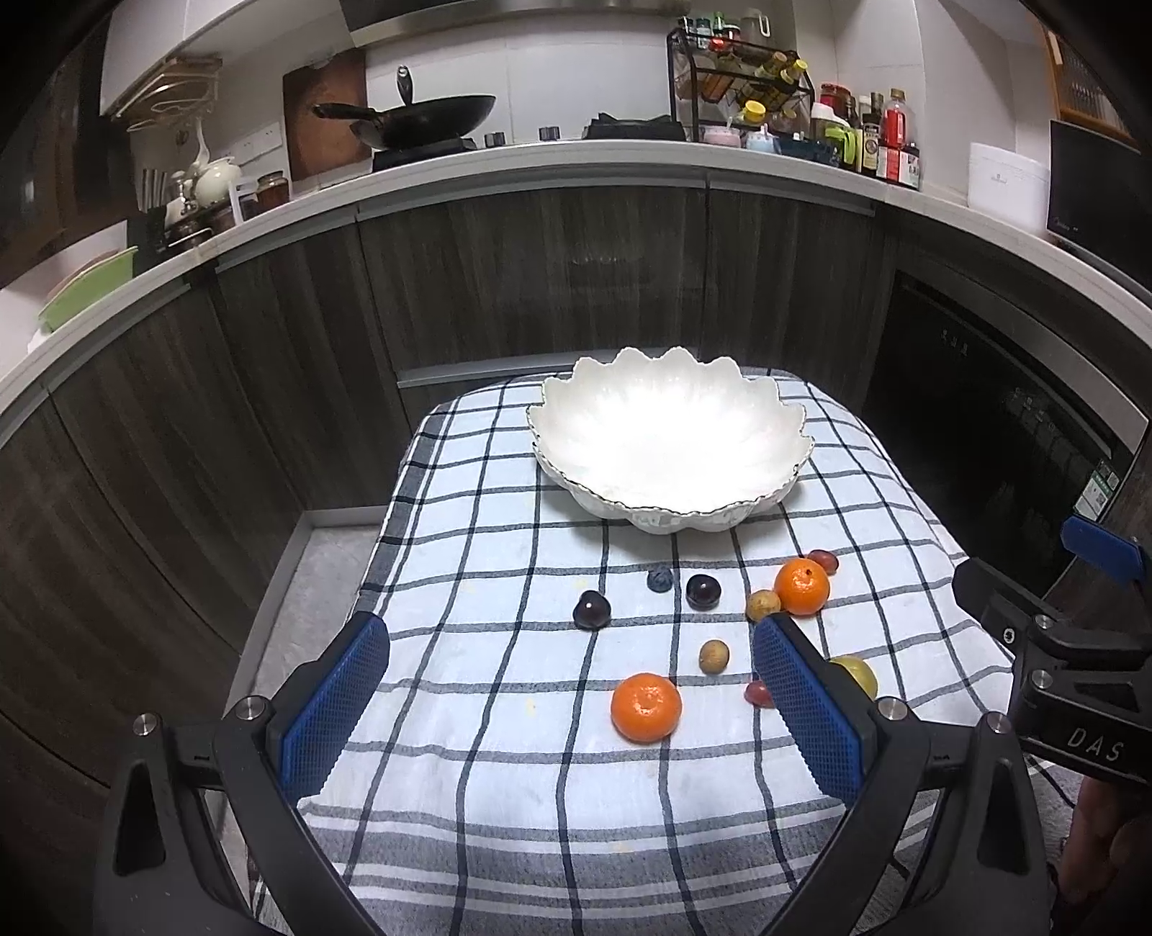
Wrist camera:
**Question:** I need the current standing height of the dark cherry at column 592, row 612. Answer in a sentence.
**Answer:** Its top is 1.7 cm up.

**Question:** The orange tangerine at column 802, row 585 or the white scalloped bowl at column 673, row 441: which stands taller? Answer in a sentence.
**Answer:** It's the white scalloped bowl.

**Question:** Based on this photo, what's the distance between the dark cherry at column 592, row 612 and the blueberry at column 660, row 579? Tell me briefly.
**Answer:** Estimated: 6.4 cm.

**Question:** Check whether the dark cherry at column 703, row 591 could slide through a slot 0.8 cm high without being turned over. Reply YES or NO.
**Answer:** NO

